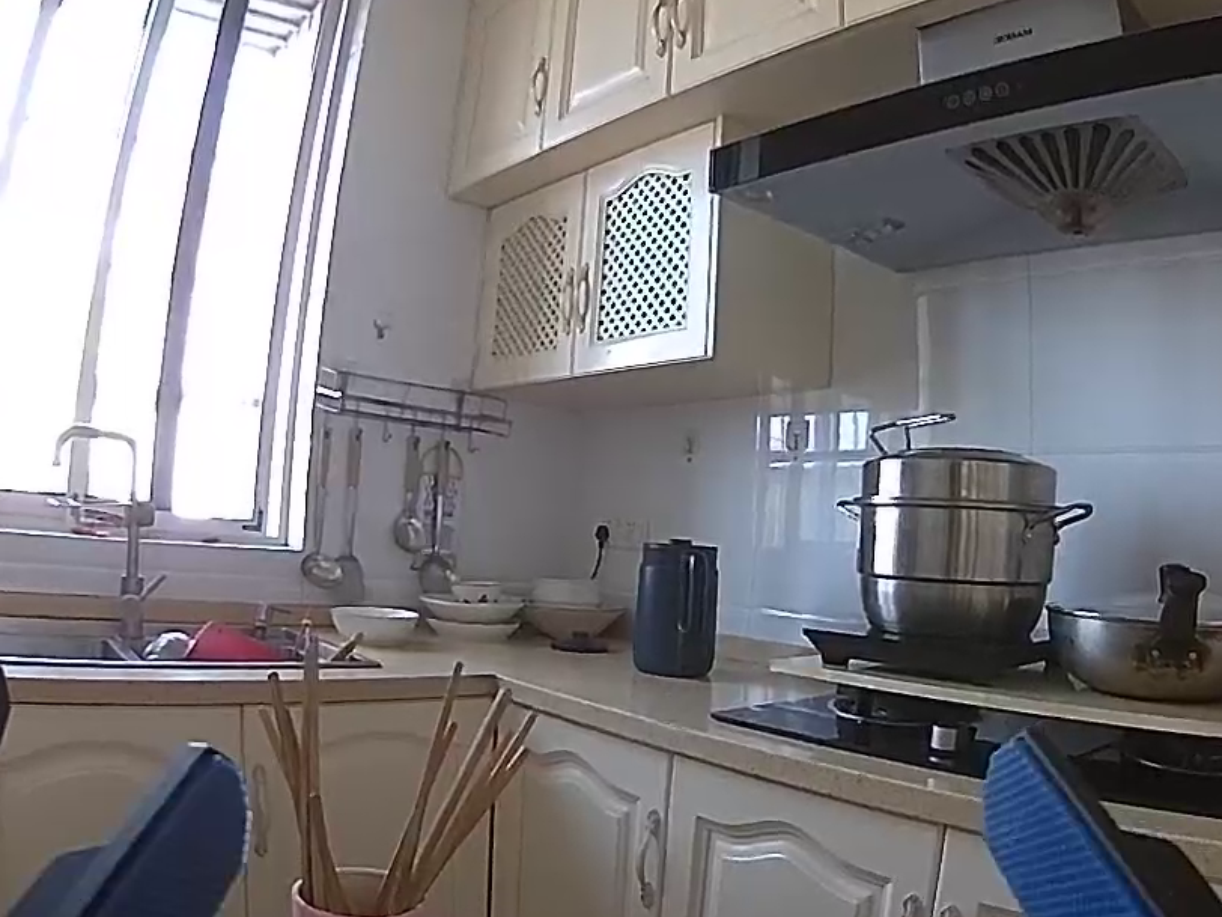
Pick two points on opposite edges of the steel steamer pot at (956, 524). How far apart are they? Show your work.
Real size: about 26.1 cm
Opposite edges: (902, 635), (991, 451)
Size in the image = sqrt((991 - 902)^2 + (635 - 451)^2) = 204 px
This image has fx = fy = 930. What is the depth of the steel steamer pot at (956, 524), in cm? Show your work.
Depth = focal length * real size / size in the image = 930 * 26.1 / 204 = 119.0 cm
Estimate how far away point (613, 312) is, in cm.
173.2
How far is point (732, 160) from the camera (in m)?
1.266
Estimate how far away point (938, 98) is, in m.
0.999
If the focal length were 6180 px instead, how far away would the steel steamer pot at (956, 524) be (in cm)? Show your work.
Depth = focal length * real size / size in the image = 6180 * 26.1 / 204 = 790.7 cm
